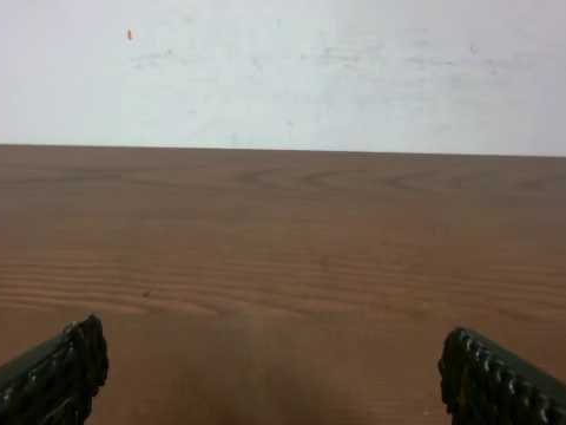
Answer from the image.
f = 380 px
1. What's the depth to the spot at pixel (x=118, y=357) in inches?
11.0in
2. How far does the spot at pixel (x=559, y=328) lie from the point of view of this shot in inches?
12.5in
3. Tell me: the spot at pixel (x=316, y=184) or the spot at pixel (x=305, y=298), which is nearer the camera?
The spot at pixel (x=305, y=298)
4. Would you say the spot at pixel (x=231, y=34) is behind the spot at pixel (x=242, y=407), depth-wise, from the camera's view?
Yes
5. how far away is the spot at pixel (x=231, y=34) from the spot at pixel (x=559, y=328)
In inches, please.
19.5in
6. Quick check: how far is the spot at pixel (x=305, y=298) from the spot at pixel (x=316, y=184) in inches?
8.4in
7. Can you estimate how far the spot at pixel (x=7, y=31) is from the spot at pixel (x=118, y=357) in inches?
19.7in
